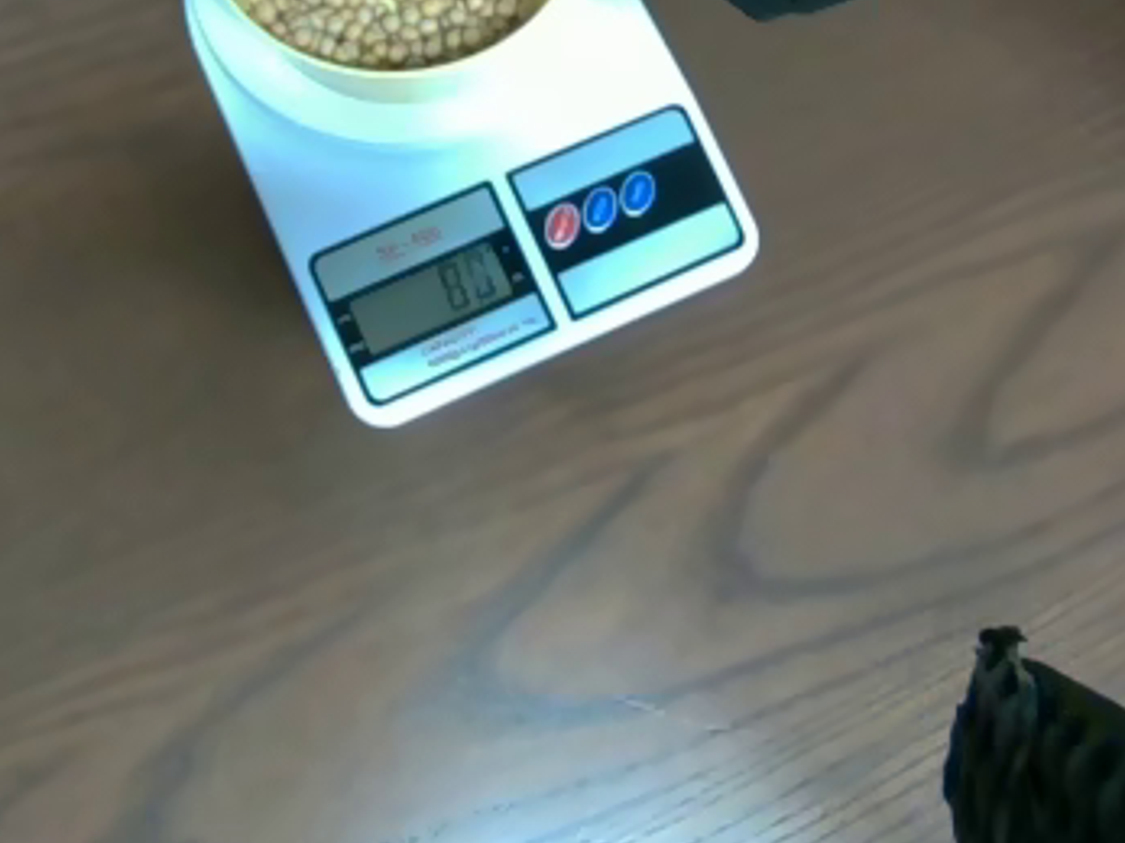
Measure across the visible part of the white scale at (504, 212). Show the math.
True span ≈ 15.0 cm
Opposite edges: (261, 198), (653, 27)
Span in pixels = √((653 - 261)² + (198 - 27)²) = 428 px
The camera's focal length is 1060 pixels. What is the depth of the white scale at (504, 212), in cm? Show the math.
Distance = focal length × true span / span in pixels = 1060 × 15.0 / 428 = 37.1 cm
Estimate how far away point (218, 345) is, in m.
0.364
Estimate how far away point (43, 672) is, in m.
0.337
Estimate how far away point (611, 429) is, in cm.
36.0
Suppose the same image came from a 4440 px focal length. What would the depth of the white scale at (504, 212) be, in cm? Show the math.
Distance = focal length × true span / span in pixels = 4440 × 15.0 / 428 = 155.6 cm
